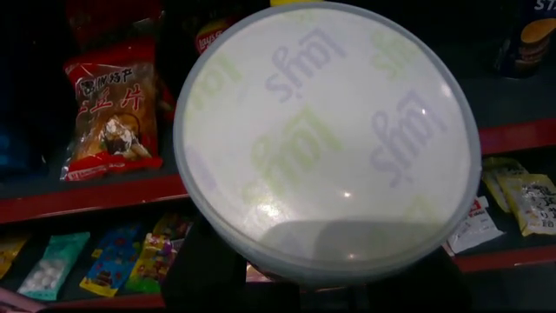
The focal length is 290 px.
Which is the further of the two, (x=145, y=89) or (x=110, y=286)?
(x=110, y=286)

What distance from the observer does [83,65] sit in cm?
53.7

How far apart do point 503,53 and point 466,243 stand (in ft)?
1.50

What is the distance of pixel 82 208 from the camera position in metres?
0.49

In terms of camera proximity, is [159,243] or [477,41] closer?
[477,41]

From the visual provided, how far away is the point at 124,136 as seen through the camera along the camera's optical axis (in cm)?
47.6

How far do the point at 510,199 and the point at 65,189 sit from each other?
41.21 inches

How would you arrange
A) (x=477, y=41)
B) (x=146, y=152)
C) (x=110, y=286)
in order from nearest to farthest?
(x=146, y=152) < (x=477, y=41) < (x=110, y=286)

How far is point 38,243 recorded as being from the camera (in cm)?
108.1

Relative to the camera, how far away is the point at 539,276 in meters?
1.00

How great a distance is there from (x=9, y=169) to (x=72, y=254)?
0.54 m

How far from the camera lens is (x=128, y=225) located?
3.033ft

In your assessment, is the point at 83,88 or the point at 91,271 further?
the point at 91,271

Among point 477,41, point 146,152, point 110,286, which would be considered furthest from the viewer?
point 110,286

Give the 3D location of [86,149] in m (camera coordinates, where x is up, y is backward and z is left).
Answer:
(0.022, -0.491, 0.340)

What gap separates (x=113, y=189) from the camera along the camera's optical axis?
1.558ft

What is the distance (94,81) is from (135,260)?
54.0cm

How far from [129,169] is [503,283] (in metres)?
1.24

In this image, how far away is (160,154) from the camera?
0.50 m

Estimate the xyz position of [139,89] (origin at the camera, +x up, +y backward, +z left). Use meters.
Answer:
(0.131, -0.506, 0.254)

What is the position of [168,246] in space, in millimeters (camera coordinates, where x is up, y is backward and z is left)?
(-248, -830, 328)

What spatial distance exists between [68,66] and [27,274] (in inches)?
36.01

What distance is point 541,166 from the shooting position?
829 millimetres
